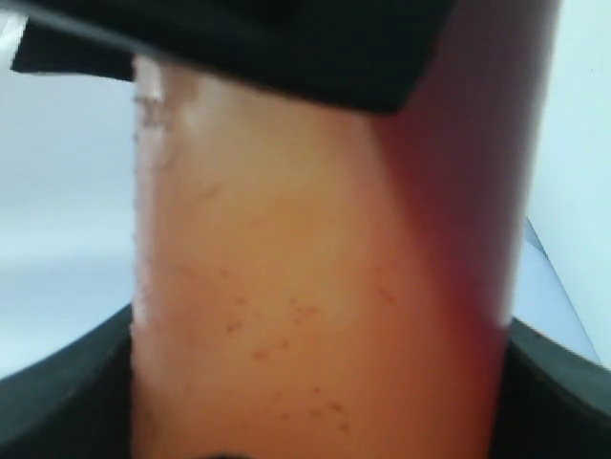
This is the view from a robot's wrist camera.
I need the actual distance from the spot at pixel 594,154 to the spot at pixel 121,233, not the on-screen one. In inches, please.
15.7
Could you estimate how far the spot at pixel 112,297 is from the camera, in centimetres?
46.3
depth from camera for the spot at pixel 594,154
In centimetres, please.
30.2
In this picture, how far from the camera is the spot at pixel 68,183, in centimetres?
45.8
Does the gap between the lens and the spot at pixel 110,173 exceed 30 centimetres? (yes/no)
Yes
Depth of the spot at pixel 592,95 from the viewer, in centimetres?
27.8
